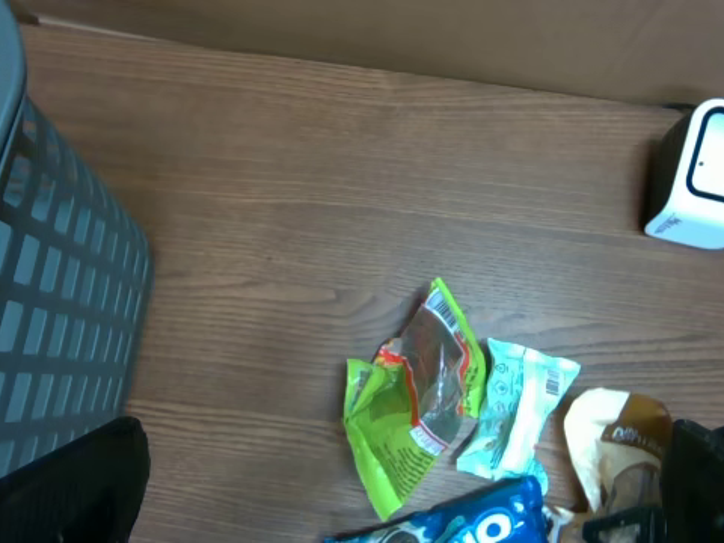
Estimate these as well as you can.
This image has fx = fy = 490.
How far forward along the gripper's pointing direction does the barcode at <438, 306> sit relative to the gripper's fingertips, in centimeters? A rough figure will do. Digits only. 30
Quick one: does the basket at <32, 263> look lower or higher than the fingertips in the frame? higher
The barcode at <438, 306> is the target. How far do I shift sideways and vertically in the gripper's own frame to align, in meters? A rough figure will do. 0.03 right, then 0.14 down
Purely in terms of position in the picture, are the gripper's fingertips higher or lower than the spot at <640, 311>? lower
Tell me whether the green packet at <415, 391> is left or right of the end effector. right
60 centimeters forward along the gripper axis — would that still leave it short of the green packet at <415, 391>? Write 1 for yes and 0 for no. 0
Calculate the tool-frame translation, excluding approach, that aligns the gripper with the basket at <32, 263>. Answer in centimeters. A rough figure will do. 21 left, then 4 down
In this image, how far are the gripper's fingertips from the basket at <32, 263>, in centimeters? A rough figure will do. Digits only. 27
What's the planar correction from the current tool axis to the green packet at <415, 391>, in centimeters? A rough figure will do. 1 right, then 19 down
